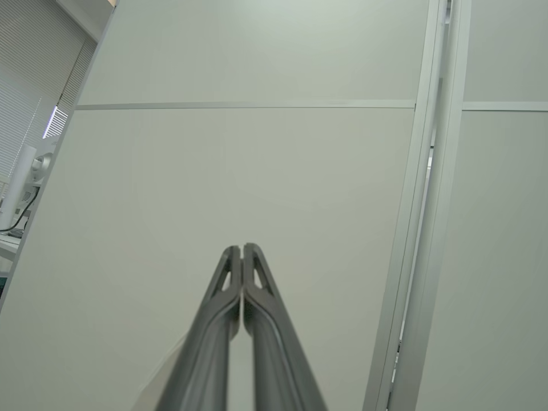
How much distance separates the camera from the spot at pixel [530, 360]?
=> Depth: 39 cm.
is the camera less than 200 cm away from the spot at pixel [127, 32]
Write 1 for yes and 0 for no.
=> 1
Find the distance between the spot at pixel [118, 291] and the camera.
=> Around 57 cm.
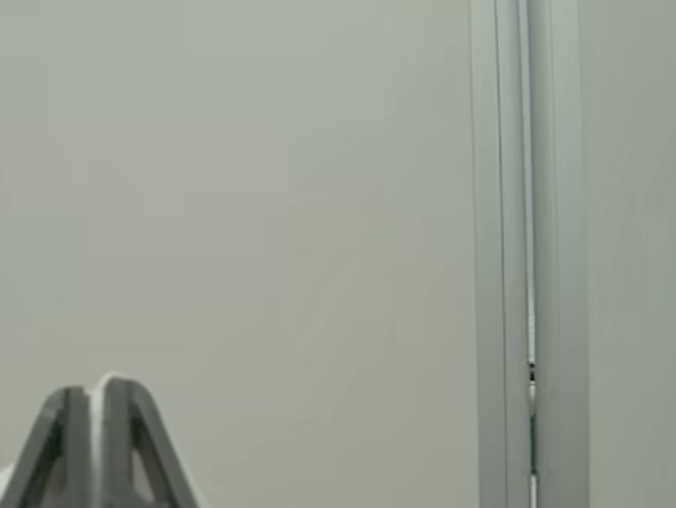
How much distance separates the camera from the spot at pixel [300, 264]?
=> Depth: 64 cm.
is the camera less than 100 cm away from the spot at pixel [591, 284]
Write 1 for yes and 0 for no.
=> 1
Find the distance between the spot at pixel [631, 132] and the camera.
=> Around 62 cm.
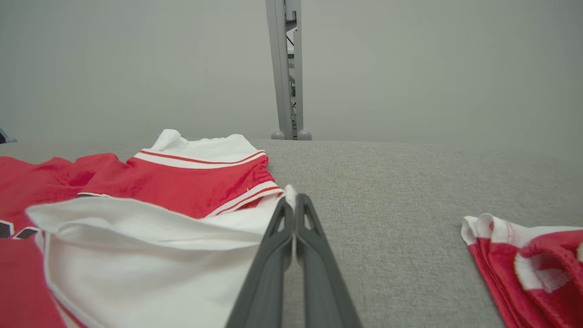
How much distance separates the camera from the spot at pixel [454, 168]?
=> Depth: 25 cm.
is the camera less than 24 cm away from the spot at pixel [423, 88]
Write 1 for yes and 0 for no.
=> 0
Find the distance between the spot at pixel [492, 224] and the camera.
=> Around 15 cm.
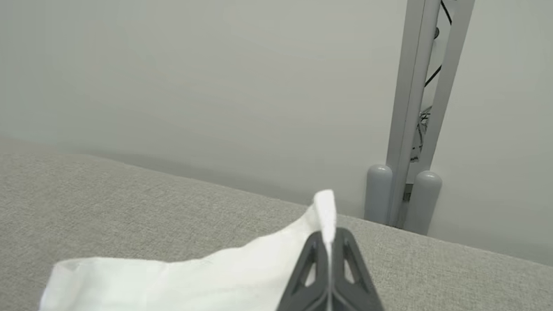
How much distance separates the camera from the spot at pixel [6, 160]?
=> Depth: 40 cm.
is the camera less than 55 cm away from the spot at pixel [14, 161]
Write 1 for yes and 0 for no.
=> 1
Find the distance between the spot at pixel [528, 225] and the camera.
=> Around 44 cm.
